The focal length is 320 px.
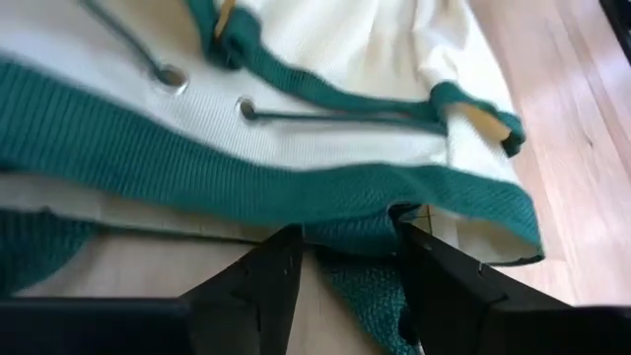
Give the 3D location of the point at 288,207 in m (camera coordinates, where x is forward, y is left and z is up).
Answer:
(0.106, 0.010, -0.009)

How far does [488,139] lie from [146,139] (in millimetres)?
130

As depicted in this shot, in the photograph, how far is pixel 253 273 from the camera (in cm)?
6.8

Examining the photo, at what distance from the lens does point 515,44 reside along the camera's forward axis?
0.762 feet

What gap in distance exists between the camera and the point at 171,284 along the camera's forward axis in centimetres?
9.3

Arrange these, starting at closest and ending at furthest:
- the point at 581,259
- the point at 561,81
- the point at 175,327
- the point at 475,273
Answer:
the point at 175,327 → the point at 475,273 → the point at 581,259 → the point at 561,81

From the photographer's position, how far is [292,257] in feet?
0.278

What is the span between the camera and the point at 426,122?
13.2 cm

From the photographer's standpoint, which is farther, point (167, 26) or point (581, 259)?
point (581, 259)

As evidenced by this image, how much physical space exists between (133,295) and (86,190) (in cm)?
3.3

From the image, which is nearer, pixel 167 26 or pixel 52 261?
pixel 52 261

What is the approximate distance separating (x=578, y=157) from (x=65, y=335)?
26.4cm

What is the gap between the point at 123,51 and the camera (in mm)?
110

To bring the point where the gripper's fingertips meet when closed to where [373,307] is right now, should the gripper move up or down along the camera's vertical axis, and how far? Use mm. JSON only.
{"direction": "down", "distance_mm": 23}

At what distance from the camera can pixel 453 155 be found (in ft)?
0.406

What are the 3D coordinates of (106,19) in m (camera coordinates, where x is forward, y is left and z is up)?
(0.111, 0.075, 0.057)

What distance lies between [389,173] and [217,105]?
0.220 ft

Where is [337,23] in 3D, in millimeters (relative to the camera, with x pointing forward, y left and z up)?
(149, -9, 74)

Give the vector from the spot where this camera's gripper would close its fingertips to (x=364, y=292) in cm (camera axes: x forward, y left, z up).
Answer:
(-0.2, -0.5, -1.9)

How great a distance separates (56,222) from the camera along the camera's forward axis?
3.41 inches

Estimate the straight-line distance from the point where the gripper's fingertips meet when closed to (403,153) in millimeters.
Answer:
40

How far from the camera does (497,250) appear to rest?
12.4 centimetres

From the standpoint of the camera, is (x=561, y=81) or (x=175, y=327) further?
(x=561, y=81)

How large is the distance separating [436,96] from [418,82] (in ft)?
0.041

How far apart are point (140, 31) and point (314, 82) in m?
0.067

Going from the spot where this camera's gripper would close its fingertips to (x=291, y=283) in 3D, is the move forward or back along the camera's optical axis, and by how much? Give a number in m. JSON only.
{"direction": "back", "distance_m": 0.025}

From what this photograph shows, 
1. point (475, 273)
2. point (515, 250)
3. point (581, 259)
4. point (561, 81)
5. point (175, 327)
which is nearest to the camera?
point (175, 327)
